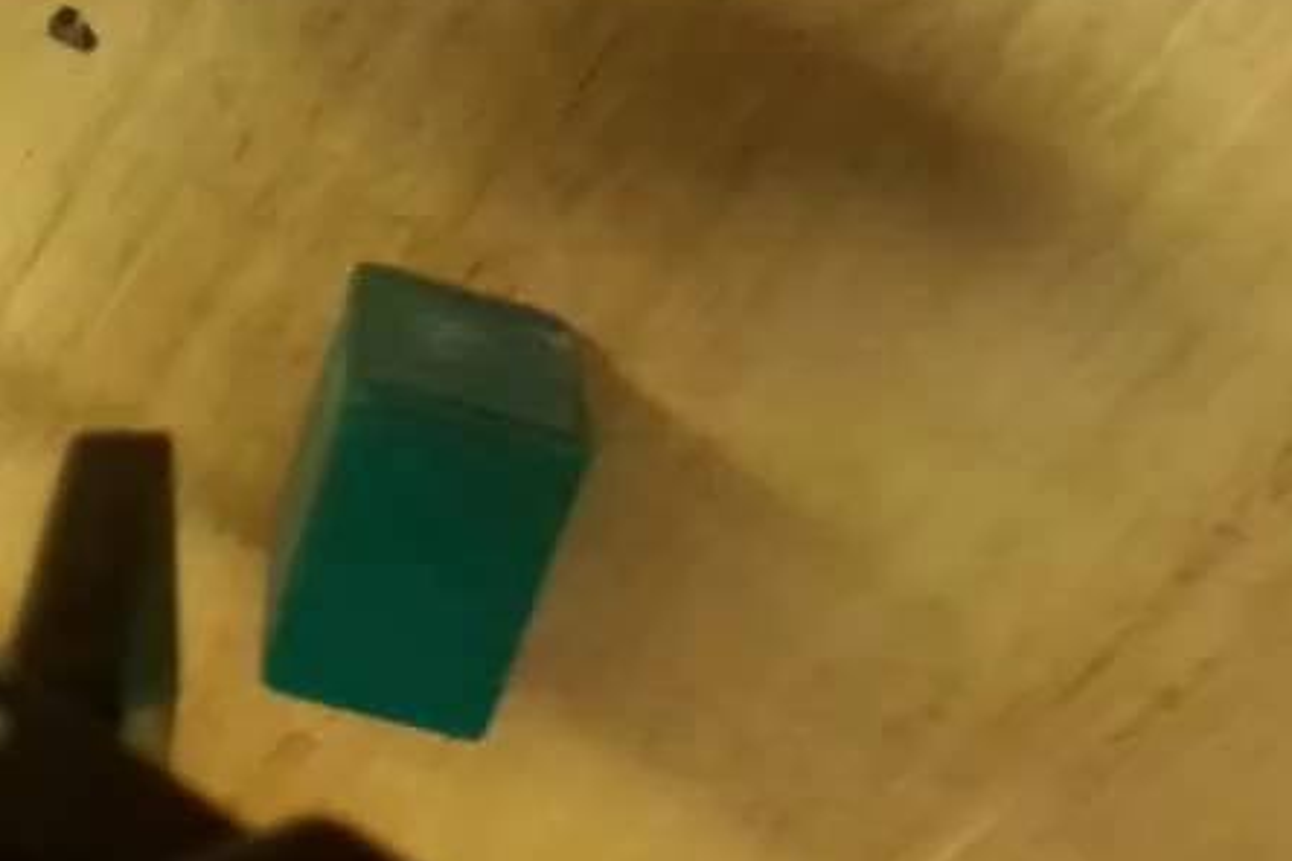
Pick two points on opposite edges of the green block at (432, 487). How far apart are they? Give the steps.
Actual size ≈ 5.0 cm
Edge pixels: (363, 711), (492, 297)
Apparent size = √((492 − 363)² + (711 − 297)²) = 434 px
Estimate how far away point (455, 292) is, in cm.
25.0
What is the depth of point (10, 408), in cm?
26.0
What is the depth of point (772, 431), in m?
0.26
